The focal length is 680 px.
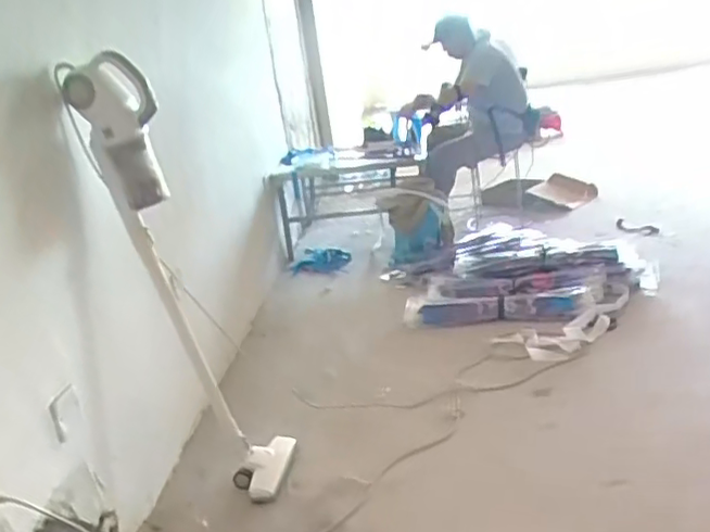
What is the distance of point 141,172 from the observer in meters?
1.45

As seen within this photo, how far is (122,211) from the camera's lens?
4.850 ft

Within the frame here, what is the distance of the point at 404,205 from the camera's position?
2744 millimetres

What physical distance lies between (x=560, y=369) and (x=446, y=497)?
57.3 cm

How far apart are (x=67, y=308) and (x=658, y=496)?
1.30m

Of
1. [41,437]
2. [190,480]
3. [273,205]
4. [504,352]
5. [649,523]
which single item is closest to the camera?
[41,437]

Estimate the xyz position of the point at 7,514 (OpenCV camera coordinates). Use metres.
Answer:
(-0.561, 0.400, 1.100)

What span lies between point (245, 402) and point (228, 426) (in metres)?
0.11

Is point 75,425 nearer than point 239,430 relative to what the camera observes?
Yes

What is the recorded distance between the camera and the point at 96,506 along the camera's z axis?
1374mm

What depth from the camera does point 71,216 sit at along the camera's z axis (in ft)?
4.51

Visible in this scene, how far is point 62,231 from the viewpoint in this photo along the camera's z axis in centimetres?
134.5

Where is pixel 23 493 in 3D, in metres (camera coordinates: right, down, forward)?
(-0.567, 0.389, 1.166)

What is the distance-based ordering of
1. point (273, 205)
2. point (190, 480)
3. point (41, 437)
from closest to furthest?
point (41, 437)
point (190, 480)
point (273, 205)

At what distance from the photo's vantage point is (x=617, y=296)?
2284mm

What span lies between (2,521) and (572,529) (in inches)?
44.68

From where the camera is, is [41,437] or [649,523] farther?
[649,523]

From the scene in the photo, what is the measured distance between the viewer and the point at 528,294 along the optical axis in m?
2.31

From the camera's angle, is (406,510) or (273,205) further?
(273,205)

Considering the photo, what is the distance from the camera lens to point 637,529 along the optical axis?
148.7cm

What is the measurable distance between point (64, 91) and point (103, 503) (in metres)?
0.84

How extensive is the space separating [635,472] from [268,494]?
834 mm

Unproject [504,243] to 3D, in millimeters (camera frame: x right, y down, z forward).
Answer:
(618, -92, 2825)
